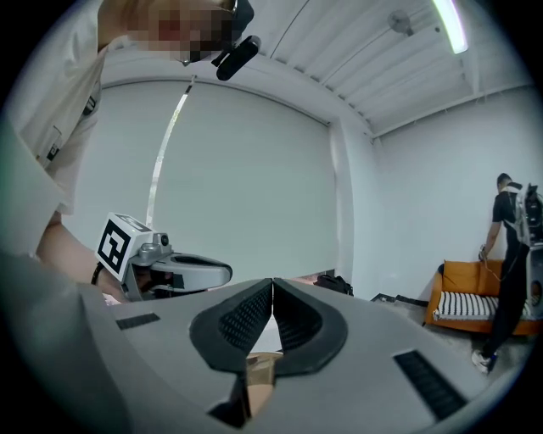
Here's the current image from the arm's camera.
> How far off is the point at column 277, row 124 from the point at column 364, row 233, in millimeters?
Approx. 1571 mm
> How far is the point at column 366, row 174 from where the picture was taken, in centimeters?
Approx. 148.0 cm
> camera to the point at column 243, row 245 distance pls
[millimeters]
Approx. 958 mm
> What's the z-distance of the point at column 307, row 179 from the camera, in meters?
Approx. 1.271 m
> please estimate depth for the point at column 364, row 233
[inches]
Approx. 52.6 in
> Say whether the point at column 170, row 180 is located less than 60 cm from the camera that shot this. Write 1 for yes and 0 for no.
0
